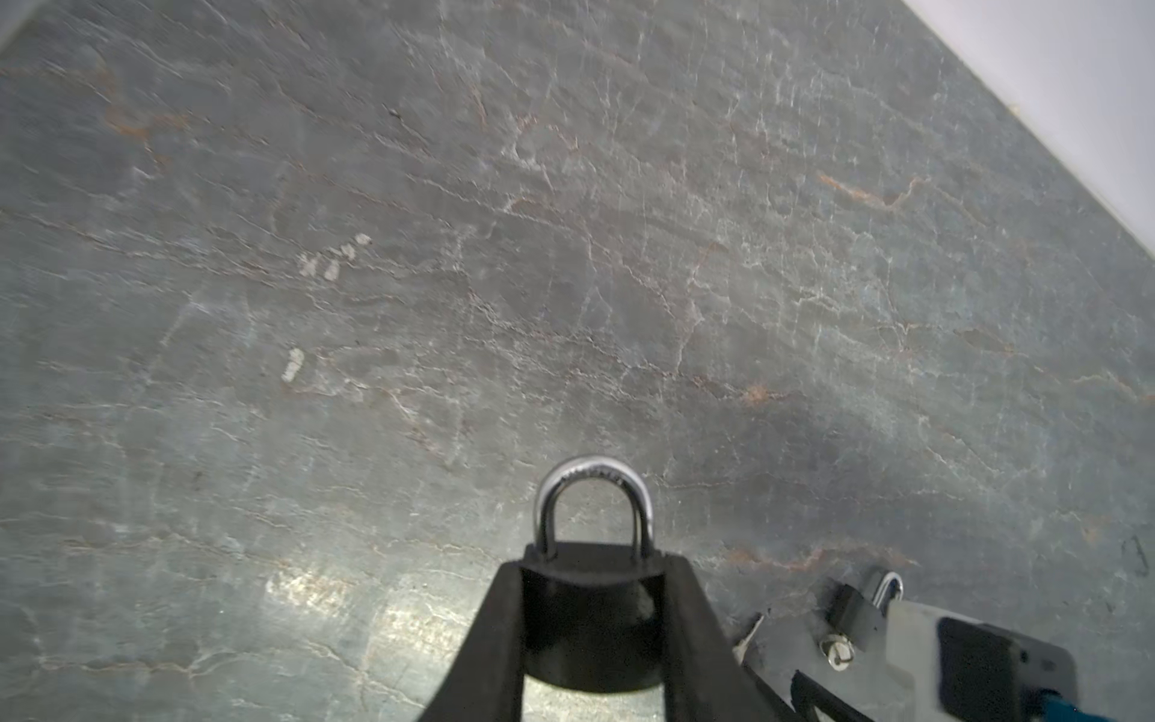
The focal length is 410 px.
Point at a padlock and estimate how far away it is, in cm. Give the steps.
Pixel: (591, 588)
Opposite edges: (522, 574), (663, 574)
Apparent span = 663 - 522 = 141 px
True span: about 2.9 cm
Depth = focal length * true span / apparent span = 410 * 2.9 / 141 = 8.4 cm
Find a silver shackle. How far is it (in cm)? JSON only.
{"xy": [583, 467], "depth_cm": 9.3}
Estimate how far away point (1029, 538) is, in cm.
34.8
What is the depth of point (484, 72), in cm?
24.1
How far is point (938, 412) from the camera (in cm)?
32.7
